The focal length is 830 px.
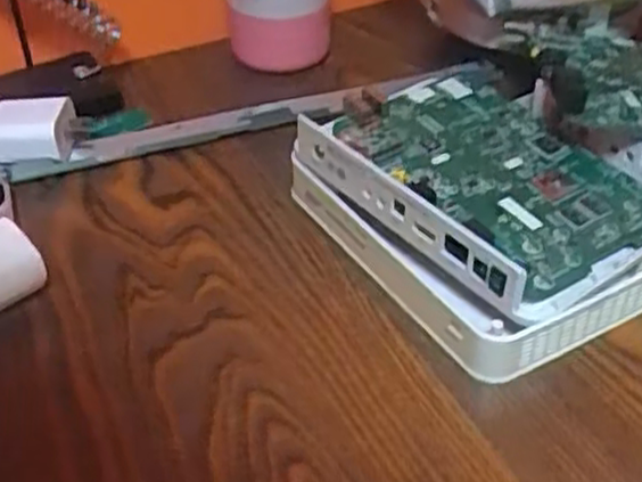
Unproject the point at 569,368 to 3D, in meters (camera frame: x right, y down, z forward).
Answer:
(0.105, 0.054, 0.357)

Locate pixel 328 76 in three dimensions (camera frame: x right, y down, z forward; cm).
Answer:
(0.5, -10.3, 52.5)

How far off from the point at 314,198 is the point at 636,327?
160 millimetres

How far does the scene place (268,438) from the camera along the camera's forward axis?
0.33 m

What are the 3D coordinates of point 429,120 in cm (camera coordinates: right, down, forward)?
(5.4, -6.0, 41.7)

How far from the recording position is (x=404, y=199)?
37.1cm

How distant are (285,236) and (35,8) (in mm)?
213

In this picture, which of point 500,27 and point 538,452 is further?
point 500,27

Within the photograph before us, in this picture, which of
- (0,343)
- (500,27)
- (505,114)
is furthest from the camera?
(500,27)

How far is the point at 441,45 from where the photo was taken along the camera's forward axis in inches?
21.60

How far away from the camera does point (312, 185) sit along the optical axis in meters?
0.41

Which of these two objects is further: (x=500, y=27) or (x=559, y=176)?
(x=500, y=27)

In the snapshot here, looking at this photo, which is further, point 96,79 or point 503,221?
point 96,79

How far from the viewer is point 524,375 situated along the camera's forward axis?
14.02 inches

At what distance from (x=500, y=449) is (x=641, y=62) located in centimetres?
25.4

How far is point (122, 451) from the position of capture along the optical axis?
33.9 cm

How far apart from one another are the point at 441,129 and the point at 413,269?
79 mm

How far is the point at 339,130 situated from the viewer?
0.41 metres

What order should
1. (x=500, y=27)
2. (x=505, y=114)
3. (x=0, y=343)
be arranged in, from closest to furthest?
(x=0, y=343)
(x=505, y=114)
(x=500, y=27)

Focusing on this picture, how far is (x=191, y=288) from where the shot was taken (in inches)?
15.49

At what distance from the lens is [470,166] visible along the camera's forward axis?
1.311ft

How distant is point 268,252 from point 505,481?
16.3 centimetres

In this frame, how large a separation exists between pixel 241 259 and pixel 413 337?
0.10m
